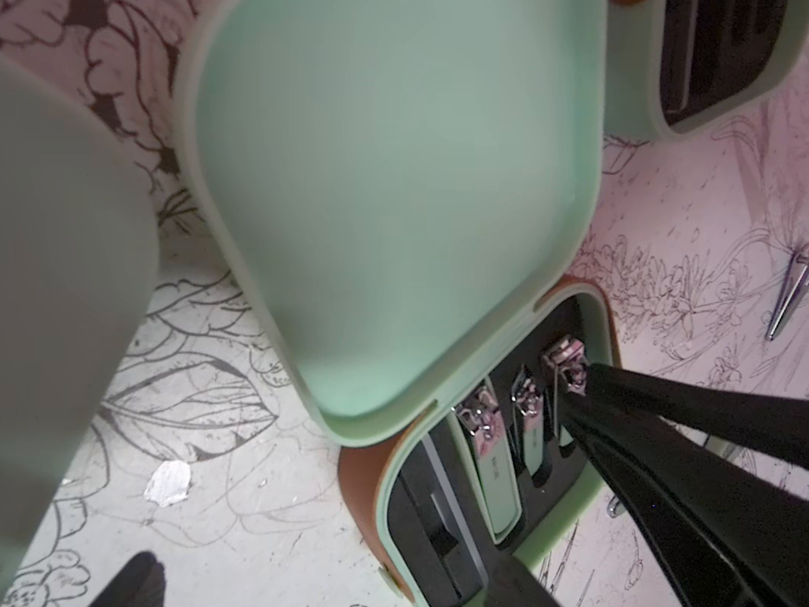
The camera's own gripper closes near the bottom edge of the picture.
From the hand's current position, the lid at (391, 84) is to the right.
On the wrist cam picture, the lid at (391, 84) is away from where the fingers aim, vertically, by 0.077 m up.
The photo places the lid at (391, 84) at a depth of 0.114 m.
